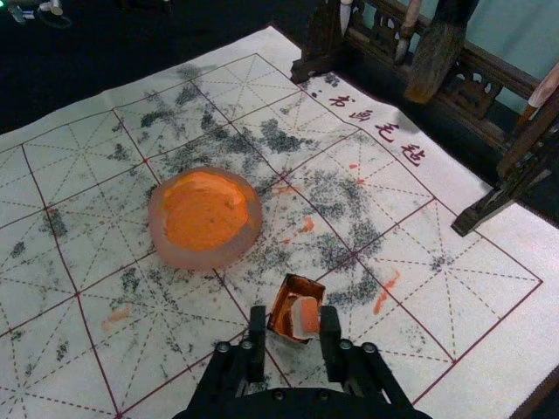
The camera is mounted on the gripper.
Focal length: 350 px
The orange ink at pixel (204, 204) is approximately 0.07 m in width.
